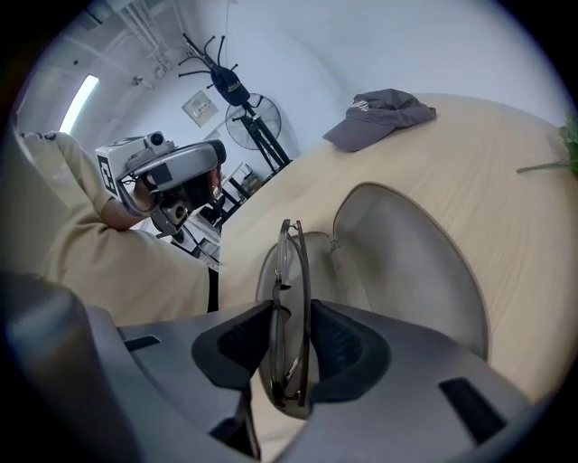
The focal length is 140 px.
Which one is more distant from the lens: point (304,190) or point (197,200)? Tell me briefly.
The farther one is point (304,190).
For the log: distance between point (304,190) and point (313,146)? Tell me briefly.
About 24.0 cm, straight-line.
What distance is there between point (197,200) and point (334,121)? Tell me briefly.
143.4 cm or so.
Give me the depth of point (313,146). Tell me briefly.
42.1 cm, roughly.
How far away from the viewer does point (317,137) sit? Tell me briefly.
Looks like 142.6 cm.
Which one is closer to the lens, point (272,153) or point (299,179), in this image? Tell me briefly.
It's point (299,179).
